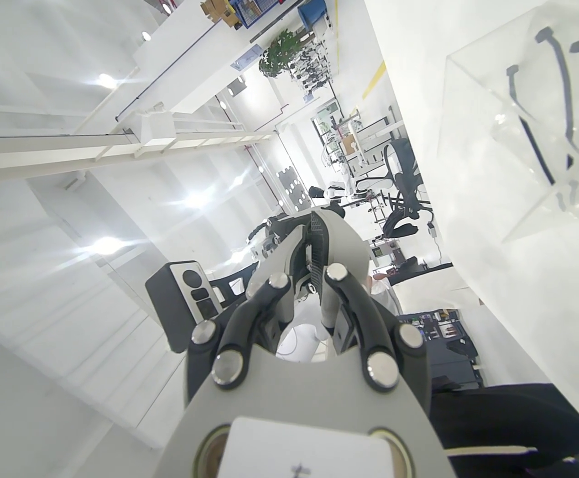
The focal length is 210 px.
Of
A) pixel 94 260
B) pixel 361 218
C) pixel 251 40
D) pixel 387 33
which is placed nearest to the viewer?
pixel 387 33

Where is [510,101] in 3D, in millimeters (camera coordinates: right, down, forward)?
(151, -93, 118)

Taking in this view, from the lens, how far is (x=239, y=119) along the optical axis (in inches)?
251.09

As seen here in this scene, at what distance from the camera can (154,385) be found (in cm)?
421.9

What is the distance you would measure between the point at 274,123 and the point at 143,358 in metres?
6.568

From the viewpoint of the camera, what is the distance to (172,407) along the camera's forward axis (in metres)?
4.144

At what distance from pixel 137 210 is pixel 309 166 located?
446.8 cm

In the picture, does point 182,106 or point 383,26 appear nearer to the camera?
point 383,26

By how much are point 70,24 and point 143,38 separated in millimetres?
1157

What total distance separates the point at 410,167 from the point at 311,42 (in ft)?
14.542

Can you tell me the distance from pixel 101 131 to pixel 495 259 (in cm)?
704.9

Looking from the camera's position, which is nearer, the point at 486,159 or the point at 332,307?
the point at 332,307

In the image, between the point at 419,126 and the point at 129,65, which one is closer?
the point at 419,126

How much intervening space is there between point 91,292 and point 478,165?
5653 millimetres

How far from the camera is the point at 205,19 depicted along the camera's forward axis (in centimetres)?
386.5

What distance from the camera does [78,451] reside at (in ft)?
11.041

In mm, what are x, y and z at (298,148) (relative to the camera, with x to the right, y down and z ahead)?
(294, -2786, 6010)

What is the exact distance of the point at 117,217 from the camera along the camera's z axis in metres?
4.690

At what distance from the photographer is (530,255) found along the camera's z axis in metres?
0.164

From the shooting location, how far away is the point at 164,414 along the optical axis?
4086 mm

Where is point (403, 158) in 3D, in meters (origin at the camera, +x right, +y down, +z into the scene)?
(1.454, -1.023, 2.369)

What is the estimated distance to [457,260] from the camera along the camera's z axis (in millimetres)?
367

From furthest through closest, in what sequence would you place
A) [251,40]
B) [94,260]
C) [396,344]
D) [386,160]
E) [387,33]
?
[94,260] > [251,40] > [386,160] > [387,33] > [396,344]
